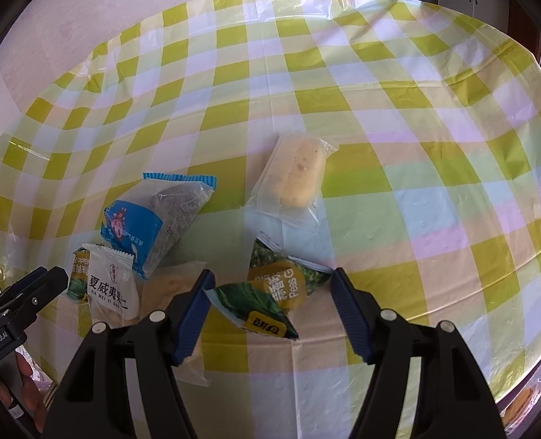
[request] Work out how far pixel column 193, row 208 is from the camera's viewpoint. Reply in plain English.
[reply] 5.9 in.
[request] What depth does the camera see pixel column 350, row 82 at? Reply in plain English.
[reply] The camera is 8.8 in from pixel column 350, row 82.
[request] Let me know the depth of pixel column 369, row 182. Reply in plain English.
[reply] About 6.1 in from the camera.
[request] Can you tell me whether pixel column 315, row 329 or pixel column 360, row 228 is closer to the camera? Reply in plain English.
[reply] That would be pixel column 315, row 329.
[request] Which one is more in the foreground, pixel column 346, row 319 or pixel column 298, row 261? Reply in plain English.
[reply] Should be pixel column 346, row 319.
